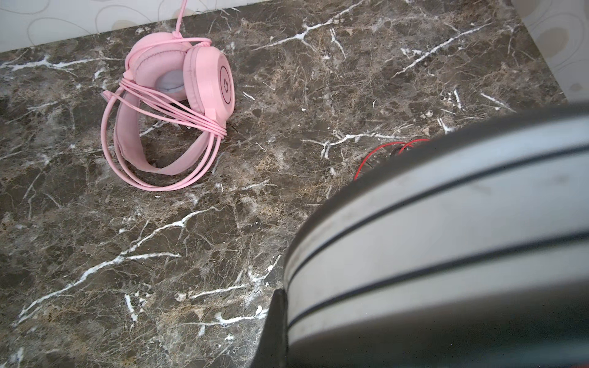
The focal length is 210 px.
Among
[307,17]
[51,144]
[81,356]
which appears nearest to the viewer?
[81,356]

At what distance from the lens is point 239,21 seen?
16.20 inches

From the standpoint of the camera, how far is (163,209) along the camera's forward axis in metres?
0.334

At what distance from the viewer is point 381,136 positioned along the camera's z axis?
15.03 inches

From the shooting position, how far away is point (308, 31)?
1.368ft

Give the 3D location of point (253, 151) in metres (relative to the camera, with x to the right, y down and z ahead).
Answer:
(-0.067, -0.053, 0.362)

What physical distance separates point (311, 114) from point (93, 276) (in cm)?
42.6

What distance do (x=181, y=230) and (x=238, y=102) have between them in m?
0.227

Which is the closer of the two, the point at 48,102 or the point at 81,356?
the point at 81,356

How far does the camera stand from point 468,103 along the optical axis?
1.338 ft

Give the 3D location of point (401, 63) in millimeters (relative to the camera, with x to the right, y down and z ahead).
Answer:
(221, -227, 416)

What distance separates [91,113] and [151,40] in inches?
7.33

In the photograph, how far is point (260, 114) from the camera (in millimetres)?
376

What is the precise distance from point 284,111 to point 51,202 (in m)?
0.400

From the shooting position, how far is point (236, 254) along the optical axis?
0.327 metres

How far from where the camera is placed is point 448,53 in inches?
16.85

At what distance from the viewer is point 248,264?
1.068 ft

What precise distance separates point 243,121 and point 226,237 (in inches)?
7.50

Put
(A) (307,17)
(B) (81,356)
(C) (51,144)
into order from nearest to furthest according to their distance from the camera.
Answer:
(B) (81,356) < (C) (51,144) < (A) (307,17)

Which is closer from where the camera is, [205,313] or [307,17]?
[205,313]

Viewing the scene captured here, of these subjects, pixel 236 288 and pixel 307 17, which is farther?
pixel 307 17

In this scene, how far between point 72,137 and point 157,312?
1.008 feet

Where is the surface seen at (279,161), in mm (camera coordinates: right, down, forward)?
(-22, -37, 361)
